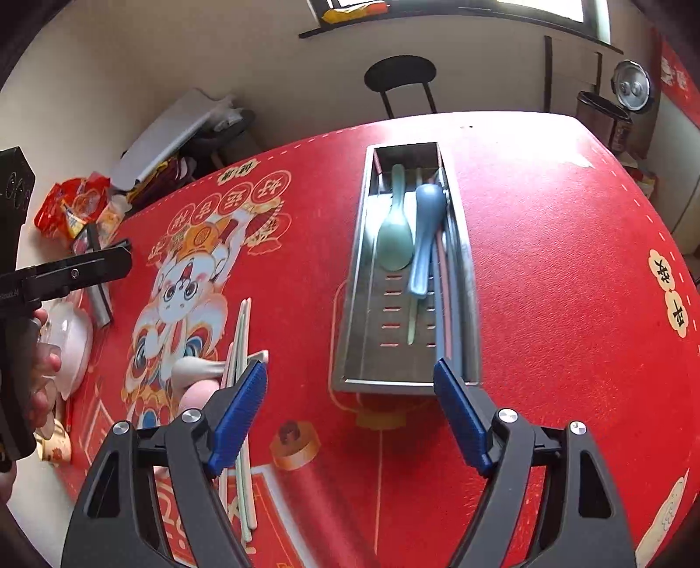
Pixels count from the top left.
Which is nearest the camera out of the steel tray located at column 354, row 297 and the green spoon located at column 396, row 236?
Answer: It's the steel tray.
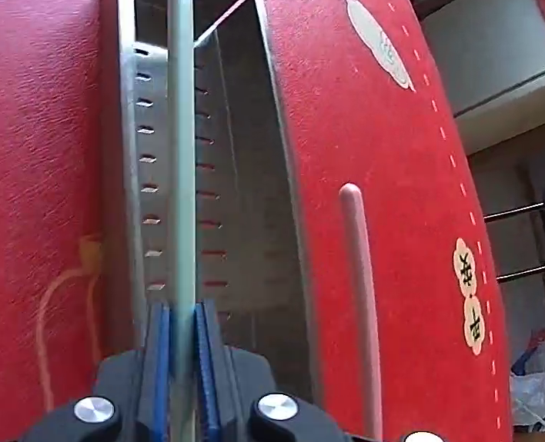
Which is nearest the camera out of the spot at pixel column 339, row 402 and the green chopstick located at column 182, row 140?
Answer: It's the green chopstick located at column 182, row 140.
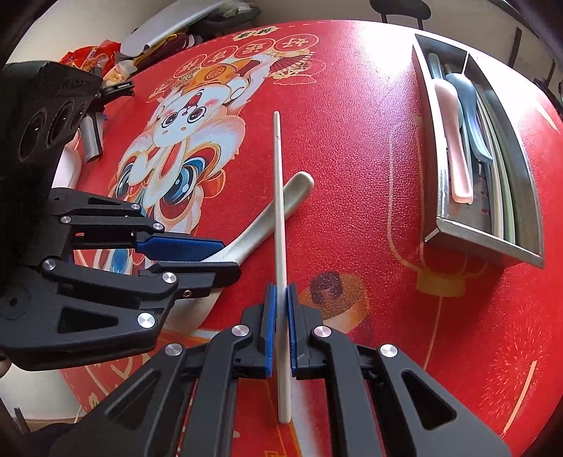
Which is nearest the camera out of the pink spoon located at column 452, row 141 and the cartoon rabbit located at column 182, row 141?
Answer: It's the pink spoon.
